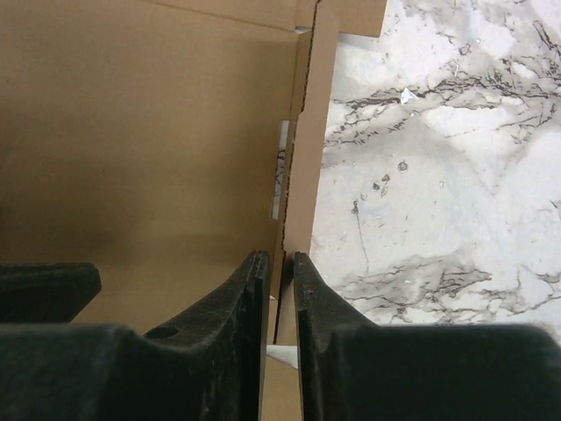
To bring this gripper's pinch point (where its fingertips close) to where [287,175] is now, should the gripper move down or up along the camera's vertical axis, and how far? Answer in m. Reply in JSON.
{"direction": "up", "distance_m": 0.034}

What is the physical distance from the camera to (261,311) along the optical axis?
0.377 feet

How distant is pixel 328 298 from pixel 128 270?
119mm

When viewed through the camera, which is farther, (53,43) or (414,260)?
(414,260)

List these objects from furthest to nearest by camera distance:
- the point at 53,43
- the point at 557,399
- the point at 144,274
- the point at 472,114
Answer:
the point at 472,114 > the point at 144,274 > the point at 53,43 > the point at 557,399

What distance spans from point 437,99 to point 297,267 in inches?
5.50

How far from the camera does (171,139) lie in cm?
17.4

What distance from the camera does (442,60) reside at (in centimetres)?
20.2

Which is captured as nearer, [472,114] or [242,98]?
[242,98]

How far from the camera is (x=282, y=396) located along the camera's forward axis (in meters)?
0.214

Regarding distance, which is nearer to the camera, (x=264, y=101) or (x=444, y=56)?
(x=264, y=101)

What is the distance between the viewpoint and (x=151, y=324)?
0.615 feet

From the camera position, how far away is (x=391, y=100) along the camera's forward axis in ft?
0.653

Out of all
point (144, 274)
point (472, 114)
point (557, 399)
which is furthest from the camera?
point (472, 114)

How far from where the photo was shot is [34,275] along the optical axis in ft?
0.355

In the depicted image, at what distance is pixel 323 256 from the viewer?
0.676 ft

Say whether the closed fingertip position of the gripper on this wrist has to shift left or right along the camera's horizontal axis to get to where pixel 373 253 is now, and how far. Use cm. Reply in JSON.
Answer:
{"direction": "right", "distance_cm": 5.3}

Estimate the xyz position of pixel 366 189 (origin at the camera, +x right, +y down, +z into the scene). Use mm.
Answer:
(47, -12, 205)

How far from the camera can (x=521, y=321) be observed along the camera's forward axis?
0.255 metres

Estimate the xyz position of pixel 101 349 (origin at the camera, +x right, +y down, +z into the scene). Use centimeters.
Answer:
(-1.5, 1.2, 3.3)

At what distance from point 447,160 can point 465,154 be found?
1.3 cm

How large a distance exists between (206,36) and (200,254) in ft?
0.331

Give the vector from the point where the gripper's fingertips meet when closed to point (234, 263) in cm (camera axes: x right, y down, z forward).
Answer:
(-2.3, 0.7, 4.4)

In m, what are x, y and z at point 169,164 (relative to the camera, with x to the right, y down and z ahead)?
(-0.051, -0.021, 0.176)

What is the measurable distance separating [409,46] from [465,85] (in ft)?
0.137

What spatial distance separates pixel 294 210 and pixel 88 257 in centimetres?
9.6

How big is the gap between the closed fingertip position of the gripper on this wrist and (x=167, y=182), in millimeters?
68
